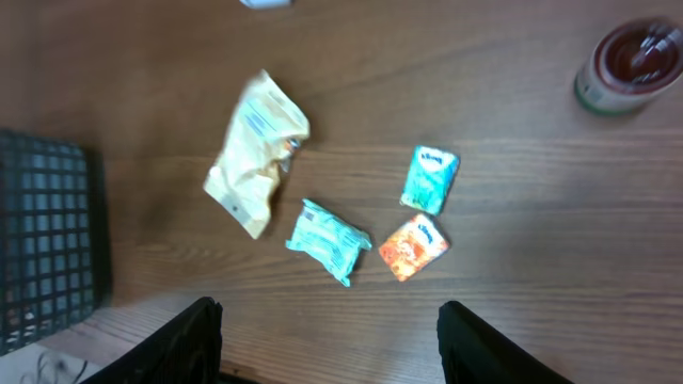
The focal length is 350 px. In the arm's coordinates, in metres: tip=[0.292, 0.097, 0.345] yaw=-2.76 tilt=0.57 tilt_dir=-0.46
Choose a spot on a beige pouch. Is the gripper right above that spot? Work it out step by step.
Beige pouch: at (267, 134)
Going straight down, the gripper lands at: (455, 216)
Gap right in the image ~ -0.239 m
Gap up in the image ~ 0.106 m
Image right, in the arm's axes = (cos(yaw), sin(yaw)) = (cos(-2.76), sin(-2.76)) = (-0.928, -0.372)
Image up, in the arm's axes = (-sin(yaw), cos(yaw)) = (0.372, -0.928)
Move = gap right * image right + gap up * image up = -0.239 * (-0.928, -0.372) + 0.106 * (0.372, -0.928) = (0.261, -0.009) m
Goal = tip + move = (0.292, 0.097) + (0.261, -0.009) = (0.553, 0.088) m
Distance to move = sqrt(0.261**2 + (-0.009)**2) = 0.261 m
Lined up (within 0.02 m)? 0.261 >= 0.02, so no
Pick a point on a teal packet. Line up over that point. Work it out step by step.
Teal packet: at (326, 238)
Going straight down, the gripper lands at: (455, 216)
Gap right in the image ~ -0.166 m
Gap up in the image ~ -0.035 m
Image right, in the arm's axes = (cos(yaw), sin(yaw)) = (cos(-2.76), sin(-2.76)) = (-0.928, -0.372)
Image up, in the arm's axes = (-sin(yaw), cos(yaw)) = (0.372, -0.928)
Move = gap right * image right + gap up * image up = -0.166 * (-0.928, -0.372) + (-0.035) * (0.372, -0.928) = (0.141, 0.094) m
Goal = tip + move = (0.292, 0.097) + (0.141, 0.094) = (0.433, 0.191) m
Distance to move = sqrt(0.141**2 + 0.094**2) = 0.169 m
Lined up before the move (within 0.02 m)? 0.169 >= 0.02, so no
